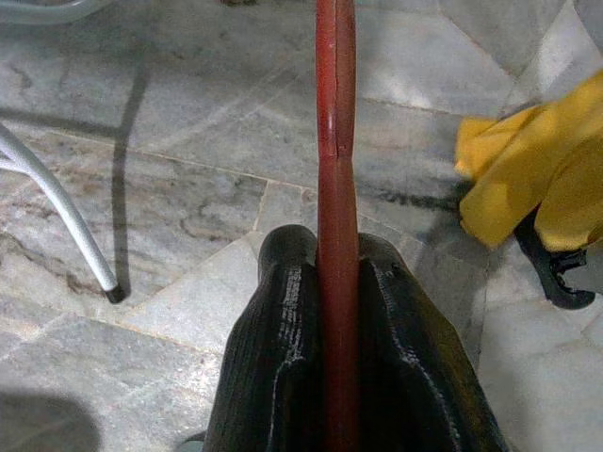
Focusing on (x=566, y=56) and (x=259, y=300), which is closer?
(x=259, y=300)

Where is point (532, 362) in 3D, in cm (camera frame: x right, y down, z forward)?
(36.3, 21.8, 60.8)

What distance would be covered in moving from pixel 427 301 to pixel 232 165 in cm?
60.8

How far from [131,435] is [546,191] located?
29.54 inches

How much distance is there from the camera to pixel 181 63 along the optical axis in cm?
65.9

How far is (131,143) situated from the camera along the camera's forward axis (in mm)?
661

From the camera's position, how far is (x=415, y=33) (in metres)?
0.634

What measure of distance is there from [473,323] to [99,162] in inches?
27.07

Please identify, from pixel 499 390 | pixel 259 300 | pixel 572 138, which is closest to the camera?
pixel 259 300

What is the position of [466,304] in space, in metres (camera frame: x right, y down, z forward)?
(0.261, 0.128, 0.616)

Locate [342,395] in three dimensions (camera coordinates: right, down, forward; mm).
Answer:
(6, 28, 63)

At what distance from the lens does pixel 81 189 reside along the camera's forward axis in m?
0.667

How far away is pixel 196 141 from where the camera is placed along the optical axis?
2.139 feet

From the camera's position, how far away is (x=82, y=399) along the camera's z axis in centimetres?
65.9

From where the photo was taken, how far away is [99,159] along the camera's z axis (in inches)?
26.21

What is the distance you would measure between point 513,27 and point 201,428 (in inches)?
33.13

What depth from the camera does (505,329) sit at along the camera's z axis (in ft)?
2.008

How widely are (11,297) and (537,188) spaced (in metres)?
0.869

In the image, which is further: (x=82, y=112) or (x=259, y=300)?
(x=82, y=112)

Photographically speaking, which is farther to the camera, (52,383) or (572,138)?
(52,383)

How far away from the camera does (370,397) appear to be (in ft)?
0.197

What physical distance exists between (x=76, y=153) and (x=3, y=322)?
327 mm

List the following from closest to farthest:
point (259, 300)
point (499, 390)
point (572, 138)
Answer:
point (259, 300), point (572, 138), point (499, 390)
